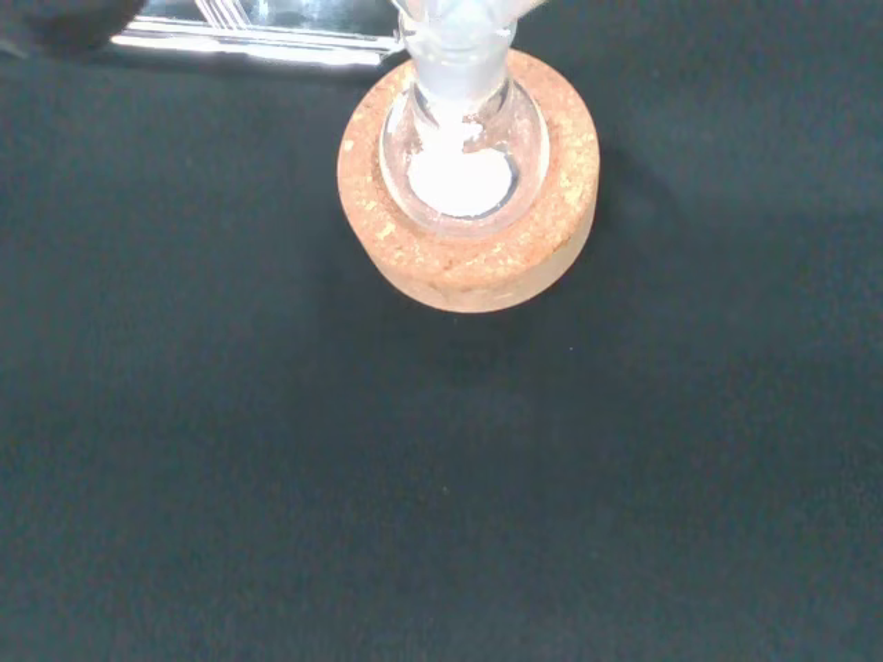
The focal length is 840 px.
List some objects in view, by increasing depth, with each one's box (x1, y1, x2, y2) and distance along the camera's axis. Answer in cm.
clear glass flask: [379, 0, 549, 237], 23.4 cm
round cork ring: [338, 51, 600, 313], 24.3 cm

